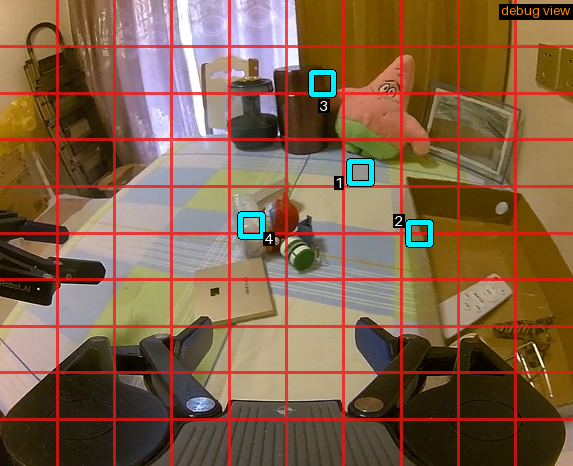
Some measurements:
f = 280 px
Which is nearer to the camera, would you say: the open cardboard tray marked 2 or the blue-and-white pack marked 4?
The open cardboard tray
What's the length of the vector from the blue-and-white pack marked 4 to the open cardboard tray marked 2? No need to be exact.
20 centimeters
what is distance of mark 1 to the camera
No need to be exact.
54 centimeters
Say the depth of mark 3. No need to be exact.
55 centimeters
